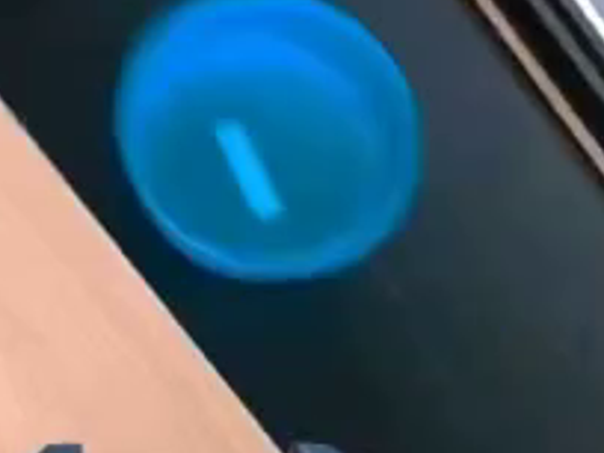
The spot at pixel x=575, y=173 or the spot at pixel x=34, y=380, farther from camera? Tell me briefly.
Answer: The spot at pixel x=575, y=173, by depth.
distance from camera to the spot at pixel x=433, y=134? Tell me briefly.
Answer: I'd estimate 46.9 cm.
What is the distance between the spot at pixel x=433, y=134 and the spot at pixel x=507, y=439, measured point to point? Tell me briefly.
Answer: Somewhere around 14.1 cm.
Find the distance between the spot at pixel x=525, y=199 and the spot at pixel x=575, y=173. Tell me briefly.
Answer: About 2.9 cm.
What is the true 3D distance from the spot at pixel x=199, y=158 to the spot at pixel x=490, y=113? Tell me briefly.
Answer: 14.2 cm or so.
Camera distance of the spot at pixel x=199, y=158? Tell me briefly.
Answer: That's 42.5 cm.
